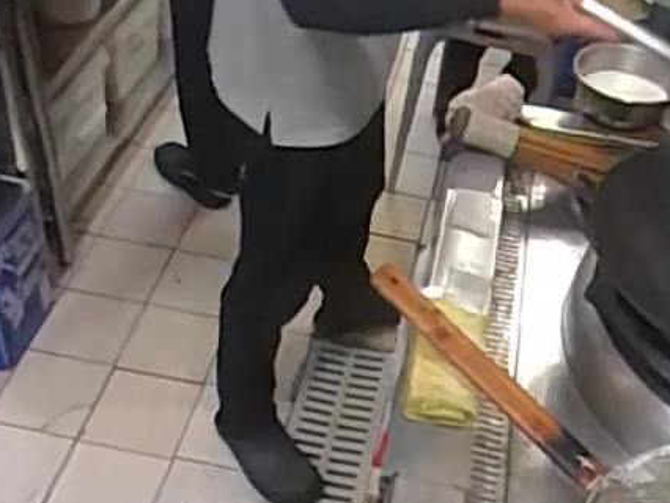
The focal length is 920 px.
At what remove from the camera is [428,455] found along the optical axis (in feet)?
3.102

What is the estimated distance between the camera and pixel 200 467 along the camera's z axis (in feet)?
5.984

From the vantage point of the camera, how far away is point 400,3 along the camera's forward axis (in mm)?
1079

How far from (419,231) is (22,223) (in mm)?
972

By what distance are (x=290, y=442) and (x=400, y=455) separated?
94.8cm

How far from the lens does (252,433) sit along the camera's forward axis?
185.2 cm

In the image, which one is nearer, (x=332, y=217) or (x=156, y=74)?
(x=332, y=217)

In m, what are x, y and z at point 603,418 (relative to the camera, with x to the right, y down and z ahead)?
(0.320, 0.200, 1.086)

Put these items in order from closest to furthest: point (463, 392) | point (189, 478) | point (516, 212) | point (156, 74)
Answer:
1. point (463, 392)
2. point (516, 212)
3. point (189, 478)
4. point (156, 74)

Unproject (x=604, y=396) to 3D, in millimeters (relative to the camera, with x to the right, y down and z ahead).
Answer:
(322, 174, 1088)

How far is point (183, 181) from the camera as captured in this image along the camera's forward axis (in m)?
2.484

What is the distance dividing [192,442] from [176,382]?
0.149m

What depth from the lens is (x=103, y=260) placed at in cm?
226.0

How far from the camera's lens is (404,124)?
2703mm

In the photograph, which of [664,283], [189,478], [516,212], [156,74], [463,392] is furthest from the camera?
[156,74]

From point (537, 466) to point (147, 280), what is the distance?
1409mm

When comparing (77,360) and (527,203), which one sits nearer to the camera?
(527,203)

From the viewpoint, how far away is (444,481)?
920mm

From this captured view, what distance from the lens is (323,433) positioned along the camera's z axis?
188.9 cm

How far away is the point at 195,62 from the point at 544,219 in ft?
3.291

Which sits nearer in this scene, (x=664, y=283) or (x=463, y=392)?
(x=463, y=392)

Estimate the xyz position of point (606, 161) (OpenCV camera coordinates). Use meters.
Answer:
(0.385, -0.128, 1.296)

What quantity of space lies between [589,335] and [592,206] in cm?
20.5
